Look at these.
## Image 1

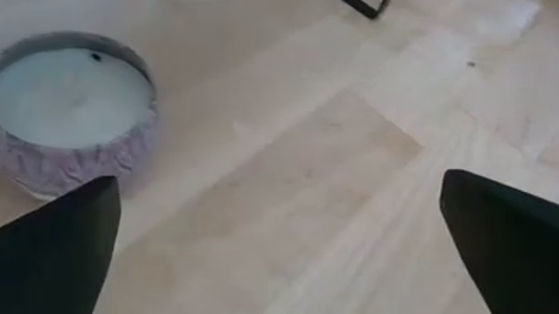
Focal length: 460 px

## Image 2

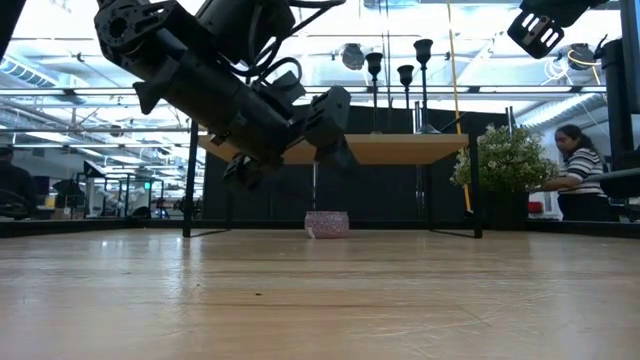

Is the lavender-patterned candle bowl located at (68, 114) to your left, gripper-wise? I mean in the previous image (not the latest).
Yep
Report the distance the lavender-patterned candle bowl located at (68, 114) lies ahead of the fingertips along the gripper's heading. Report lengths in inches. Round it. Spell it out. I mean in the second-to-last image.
Two inches
